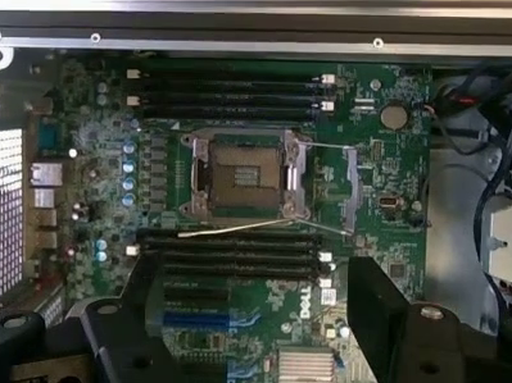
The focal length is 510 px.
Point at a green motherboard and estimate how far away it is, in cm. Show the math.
Pixel: (181, 154)
Endpoints: (40, 220), (424, 236)
Apparent size = √((424 − 40)² + (236 − 220)²) = 384 px
True size ≈ 30.0 cm
Depth = focal length × true size ÷ apparent size = 510 × 30.0 ÷ 384 = 39.8 cm
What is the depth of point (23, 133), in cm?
37.0
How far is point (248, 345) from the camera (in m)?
0.40
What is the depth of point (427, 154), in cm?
39.3
